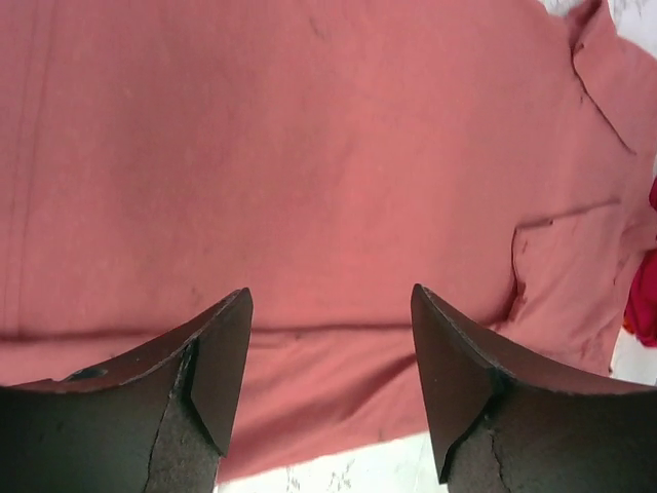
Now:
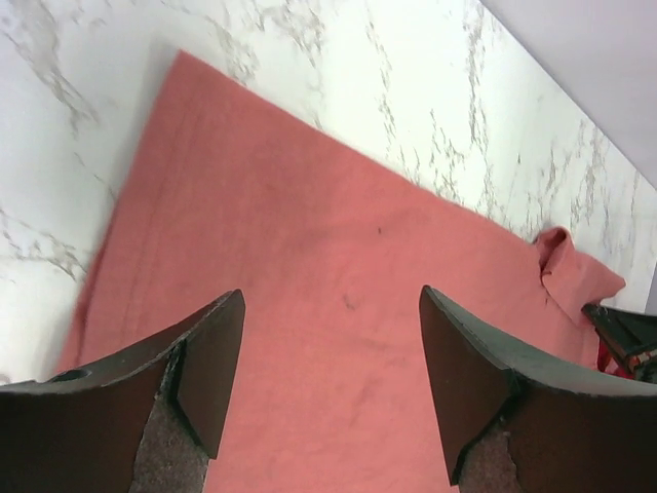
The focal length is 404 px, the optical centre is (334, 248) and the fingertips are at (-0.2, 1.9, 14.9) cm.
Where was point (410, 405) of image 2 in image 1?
[409, 178]
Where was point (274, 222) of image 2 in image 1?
out of view
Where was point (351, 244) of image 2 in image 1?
out of view
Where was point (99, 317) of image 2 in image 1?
out of view
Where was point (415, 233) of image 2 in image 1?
out of view
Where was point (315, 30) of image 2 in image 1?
out of view
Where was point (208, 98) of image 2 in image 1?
out of view
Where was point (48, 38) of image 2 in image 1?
out of view
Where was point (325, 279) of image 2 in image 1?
out of view
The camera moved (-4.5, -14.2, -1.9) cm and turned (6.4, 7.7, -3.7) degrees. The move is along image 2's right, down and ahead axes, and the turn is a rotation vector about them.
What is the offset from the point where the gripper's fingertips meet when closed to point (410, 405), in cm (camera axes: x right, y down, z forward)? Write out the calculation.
Same point in image 1: (409, 178)
Lens distortion: small
Corrected for the turn = (409, 178) rotated by (-6.4, -7.7, 3.7) degrees = (356, 228)
Parallax in y = 228 - 405 = -177 px
Pixels from centre = 228 - 248 = -20 px
Depth = (focal length * move down - pixels from centre * move ahead) / parallax = (404 * (-14.2) - (-20) * (-1.9)) / (-177) = (-5736.8 - 38) / (-177) = -5774.8 / (-177) = 32.6 cm
Right of the camera = (x - centre x) * depth / focal length = (410 - 334) * 32.6 / 404 = 6.1 cm
Down from the camera = (y - centre y) * depth / focal length = (405 - 248) * 32.6 / 404 = 12.7 cm
From the fingertips = (right, down, depth) - fingertips = (6.1, 12.7, 32.6) - (-0.2, 1.9, 14.9) = (6.3, 10.8, 17.7) cm
Between the fingers? no
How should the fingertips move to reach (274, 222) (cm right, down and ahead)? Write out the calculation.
Same point in image 1: out of view, so can't triangulate
Depth by eye ≈ 22.7 cm
Right of the camera = (x - centre x) * depth / focal length = (274 - 334) * 22.7 / 404 = -3.4 cm
Down from the camera = (y - centre y) * depth / focal length = (222 - 248) * 22.7 / 404 = -1.5 cm
From the fingertips = (right, down, depth) - fingertips = (-3.4, -1.5, 22.7) - (-0.2, 1.9, 14.9) = (-3.2, -3.4, 7.8) cm
Between the fingers? no
